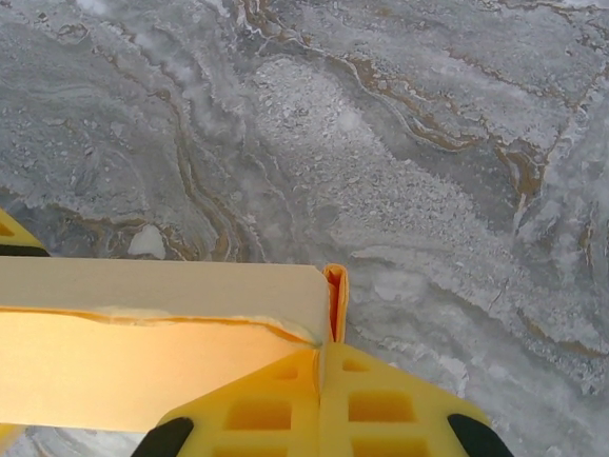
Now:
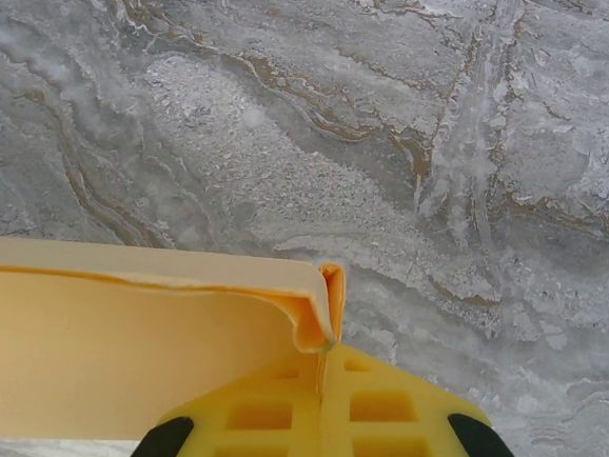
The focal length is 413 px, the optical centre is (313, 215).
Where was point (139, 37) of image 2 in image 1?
[253, 40]
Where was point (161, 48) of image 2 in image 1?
[272, 51]
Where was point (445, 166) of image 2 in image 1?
[558, 187]
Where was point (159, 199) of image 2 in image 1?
[251, 194]
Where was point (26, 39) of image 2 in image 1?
[163, 44]
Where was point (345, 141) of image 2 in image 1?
[442, 150]
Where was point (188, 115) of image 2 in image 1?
[287, 115]
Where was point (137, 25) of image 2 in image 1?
[253, 29]
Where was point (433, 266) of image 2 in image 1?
[525, 299]
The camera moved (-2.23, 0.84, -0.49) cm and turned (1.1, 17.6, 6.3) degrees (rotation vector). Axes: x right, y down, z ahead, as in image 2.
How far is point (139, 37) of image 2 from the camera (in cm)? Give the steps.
Same point in image 1: (253, 40)
Lens distortion: small
Corrected for the turn = (253, 40) rotated by (-1.1, -17.6, -6.3) degrees = (93, 47)
Parallax in x = 93 - 139 = -46 px
Pixels from centre = 93 - 313 = -220 px
Depth = (focal length × move right - pixels from centre × move ahead) / parallax = (413 × (-2.23) - (-220) × (-0.49)) / (-46) = (-920.99 - 107.8) / (-46) = -1028.79 / (-46) = 22.4 cm
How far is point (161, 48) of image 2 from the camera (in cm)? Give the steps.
Same point in image 1: (272, 51)
Lens distortion: small
Corrected for the turn = (272, 51) rotated by (-1.1, -17.6, -6.3) degrees = (117, 59)
Parallax in x = 117 - 161 = -44 px
Pixels from centre = 117 - 313 = -196 px
Depth = (focal length × move right - pixels from centre × move ahead) / parallax = (413 × (-2.23) - (-196) × (-0.49)) / (-44) = (-920.99 - 96.04) / (-44) = -1017.03 / (-44) = 23.1 cm
